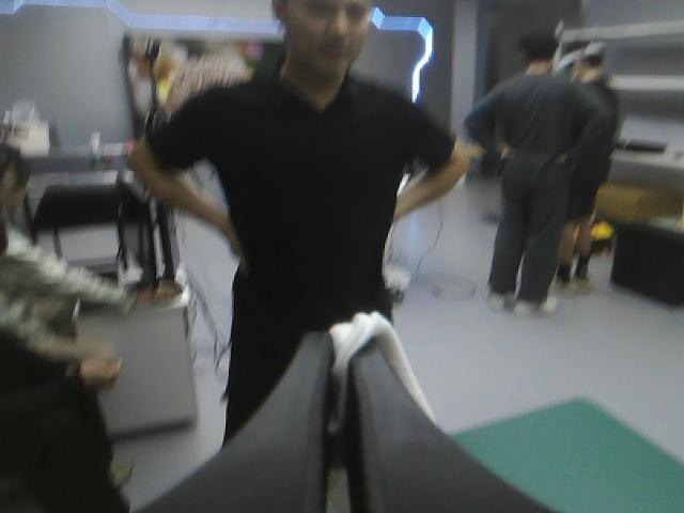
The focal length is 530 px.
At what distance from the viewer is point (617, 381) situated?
2.460 m

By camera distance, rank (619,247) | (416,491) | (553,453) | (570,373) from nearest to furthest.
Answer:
1. (416,491)
2. (553,453)
3. (570,373)
4. (619,247)

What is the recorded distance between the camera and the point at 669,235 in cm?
304.8

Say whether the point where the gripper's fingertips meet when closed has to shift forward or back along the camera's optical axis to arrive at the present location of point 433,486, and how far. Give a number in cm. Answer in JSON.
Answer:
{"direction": "back", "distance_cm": 5.7}

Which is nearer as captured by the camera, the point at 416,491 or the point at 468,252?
the point at 416,491

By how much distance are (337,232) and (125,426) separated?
1.666m

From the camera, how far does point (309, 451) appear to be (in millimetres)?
72

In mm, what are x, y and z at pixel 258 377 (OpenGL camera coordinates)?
(-166, -309, -1108)

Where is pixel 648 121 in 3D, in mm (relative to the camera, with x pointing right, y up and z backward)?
(2127, 747, -3661)

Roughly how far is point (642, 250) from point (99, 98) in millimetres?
3580

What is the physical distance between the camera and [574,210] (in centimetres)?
298.7

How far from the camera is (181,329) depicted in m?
2.147

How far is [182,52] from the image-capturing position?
3609mm

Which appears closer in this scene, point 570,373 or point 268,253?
point 268,253

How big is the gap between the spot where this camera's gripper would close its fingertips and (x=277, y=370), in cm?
101.3

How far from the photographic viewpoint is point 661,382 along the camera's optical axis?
244.2cm

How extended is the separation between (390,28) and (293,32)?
3.573 m

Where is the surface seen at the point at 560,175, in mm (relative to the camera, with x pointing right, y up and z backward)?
(1118, 273, -2669)

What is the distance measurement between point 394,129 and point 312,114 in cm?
16.9

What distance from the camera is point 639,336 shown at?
284.4 cm

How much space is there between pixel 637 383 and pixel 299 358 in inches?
109.99

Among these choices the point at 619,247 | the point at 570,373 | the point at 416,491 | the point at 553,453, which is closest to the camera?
the point at 416,491

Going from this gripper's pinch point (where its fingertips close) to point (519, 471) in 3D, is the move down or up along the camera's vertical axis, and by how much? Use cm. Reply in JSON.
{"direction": "down", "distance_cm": 34.6}

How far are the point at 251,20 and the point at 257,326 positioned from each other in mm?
3182

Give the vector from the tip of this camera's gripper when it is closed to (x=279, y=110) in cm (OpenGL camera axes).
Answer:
(-10.2, 23.8, -79.3)

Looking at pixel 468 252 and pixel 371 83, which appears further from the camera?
pixel 468 252

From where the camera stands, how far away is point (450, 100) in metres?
4.476
